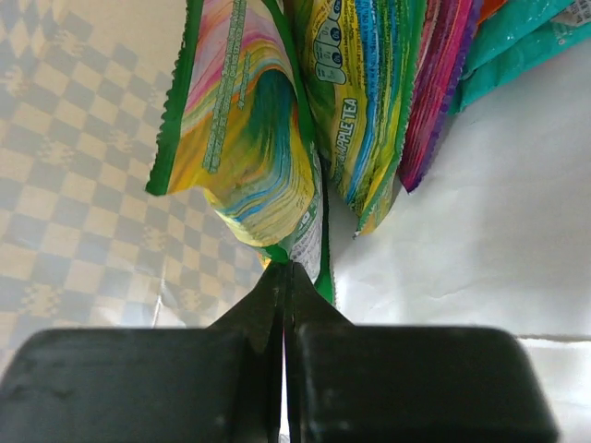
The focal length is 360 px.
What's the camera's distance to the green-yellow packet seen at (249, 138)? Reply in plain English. Close to 10.3 centimetres.
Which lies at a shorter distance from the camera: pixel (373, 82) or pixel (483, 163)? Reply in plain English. That's pixel (373, 82).
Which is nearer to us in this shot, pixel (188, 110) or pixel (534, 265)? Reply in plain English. It's pixel (188, 110).
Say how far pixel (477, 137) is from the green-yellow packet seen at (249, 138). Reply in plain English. Straight line: 11.5 centimetres.
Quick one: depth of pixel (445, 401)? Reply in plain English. It's roughly 3.0 centimetres from the lens.
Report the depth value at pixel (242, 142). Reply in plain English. Depth: 10.0 centimetres.
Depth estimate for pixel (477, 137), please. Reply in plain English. It's roughly 16.4 centimetres from the lens.
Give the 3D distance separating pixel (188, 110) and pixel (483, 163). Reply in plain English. Close to 13.3 centimetres.
